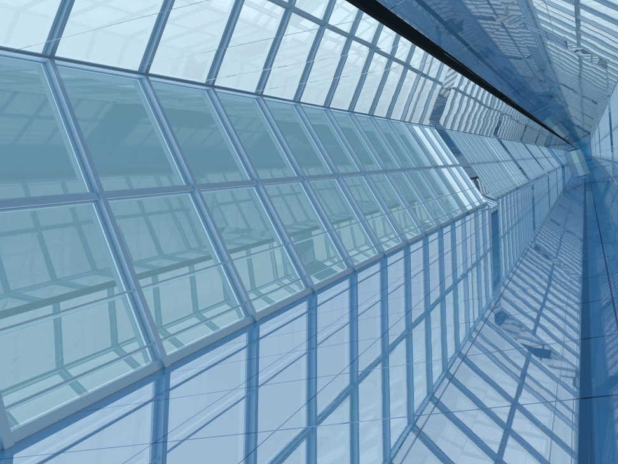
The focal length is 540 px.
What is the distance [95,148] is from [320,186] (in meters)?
27.0

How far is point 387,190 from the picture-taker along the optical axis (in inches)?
1344

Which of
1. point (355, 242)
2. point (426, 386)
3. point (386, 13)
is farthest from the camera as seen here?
point (355, 242)

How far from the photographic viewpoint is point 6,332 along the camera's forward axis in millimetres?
55035

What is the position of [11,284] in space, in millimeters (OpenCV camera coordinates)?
(-28188, 4579, 54926)

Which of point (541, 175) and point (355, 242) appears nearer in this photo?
point (355, 242)

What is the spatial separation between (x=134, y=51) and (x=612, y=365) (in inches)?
276

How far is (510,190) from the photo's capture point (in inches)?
1466

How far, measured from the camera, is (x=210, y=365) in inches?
256

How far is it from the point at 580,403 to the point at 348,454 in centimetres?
116

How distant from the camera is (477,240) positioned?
459 inches

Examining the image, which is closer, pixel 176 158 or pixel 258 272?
pixel 176 158

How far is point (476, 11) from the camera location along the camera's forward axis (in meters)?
8.20

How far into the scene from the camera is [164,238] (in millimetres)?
48154

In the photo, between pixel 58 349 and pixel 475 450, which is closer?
pixel 475 450

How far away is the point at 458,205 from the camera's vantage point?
75.9 ft

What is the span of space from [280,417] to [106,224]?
4407 millimetres

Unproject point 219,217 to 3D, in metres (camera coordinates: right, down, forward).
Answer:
(-7.06, -1.20, 43.95)

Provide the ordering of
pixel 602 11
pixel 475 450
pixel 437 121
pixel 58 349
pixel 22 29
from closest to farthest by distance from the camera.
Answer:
pixel 475 450 → pixel 22 29 → pixel 602 11 → pixel 437 121 → pixel 58 349

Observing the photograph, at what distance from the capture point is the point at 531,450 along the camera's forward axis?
2.66 meters

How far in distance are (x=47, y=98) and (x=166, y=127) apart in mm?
50971

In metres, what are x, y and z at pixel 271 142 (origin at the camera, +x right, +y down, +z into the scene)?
(-2.76, -6.44, 39.89)

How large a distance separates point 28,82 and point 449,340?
58955 mm
